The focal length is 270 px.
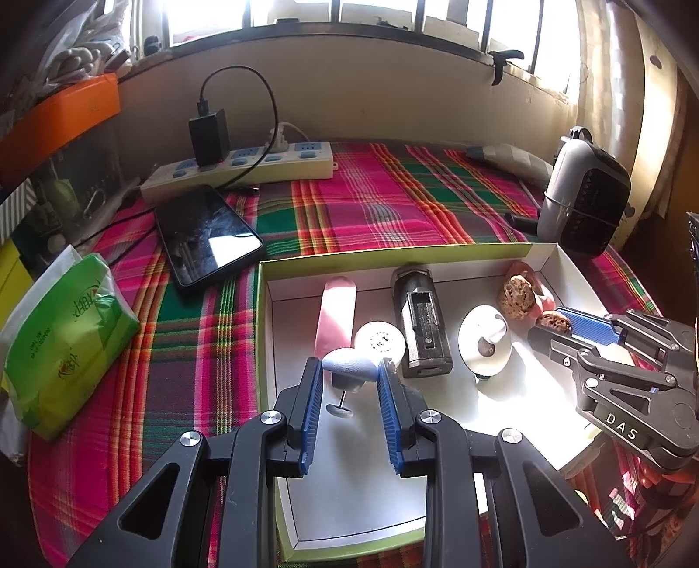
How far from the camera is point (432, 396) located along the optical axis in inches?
5.28

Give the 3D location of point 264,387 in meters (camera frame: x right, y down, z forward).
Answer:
(-0.037, 0.040, 0.111)

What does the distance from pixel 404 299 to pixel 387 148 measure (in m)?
0.34

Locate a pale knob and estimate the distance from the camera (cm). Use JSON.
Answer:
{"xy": [350, 368], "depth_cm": 11.1}

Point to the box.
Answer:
(263,332)

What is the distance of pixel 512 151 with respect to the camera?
0.34 metres

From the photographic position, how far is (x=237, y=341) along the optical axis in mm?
151

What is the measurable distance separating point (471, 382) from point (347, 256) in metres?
0.10

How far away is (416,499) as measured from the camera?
0.10 m

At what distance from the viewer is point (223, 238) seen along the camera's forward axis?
200 mm

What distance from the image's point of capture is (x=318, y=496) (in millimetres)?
99

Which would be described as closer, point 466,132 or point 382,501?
point 382,501

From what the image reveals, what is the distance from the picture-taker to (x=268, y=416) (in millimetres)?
78

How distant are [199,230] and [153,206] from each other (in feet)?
0.44

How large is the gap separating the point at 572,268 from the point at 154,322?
327mm

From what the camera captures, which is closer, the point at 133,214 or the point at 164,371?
the point at 164,371

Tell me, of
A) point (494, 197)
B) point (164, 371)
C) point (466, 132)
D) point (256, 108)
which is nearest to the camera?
point (164, 371)

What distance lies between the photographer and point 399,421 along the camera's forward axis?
0.251ft

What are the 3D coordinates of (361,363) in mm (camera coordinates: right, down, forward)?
(6, 28, 113)
